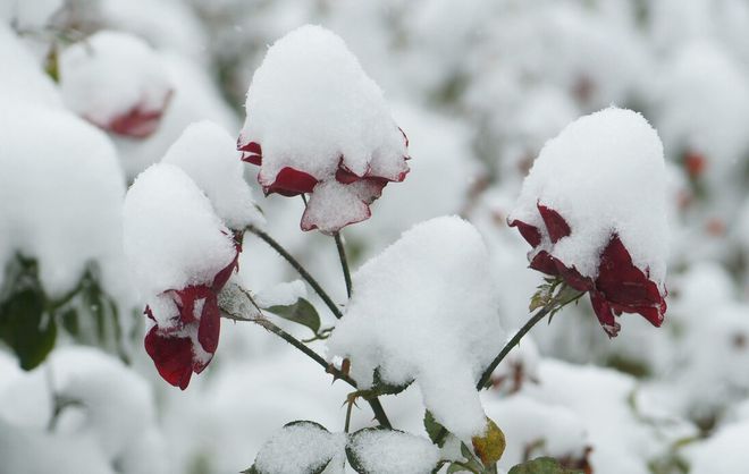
what depth is the flower stem at (305,350) at 0.662 m.
Work out how far the red rose at (608,279) is from the camera's viewpoint. 0.633 m.
Find the depth of the frozen flower at (602,214). 0.637 m.
For pixel (106,288) and the branch at (297,269), which is farther from the camera? Pixel (106,288).
In the actual world, the red rose at (608,279) is how far from the dark red petal at (624,278)? 0.008 m.
Pixel (60,146) and the dark red petal at (624,278): which one is nearer to the camera? The dark red petal at (624,278).
What's the camera's distance to pixel (38,348)? 0.829 m.
please estimate depth for pixel (528,206) 0.669 m.
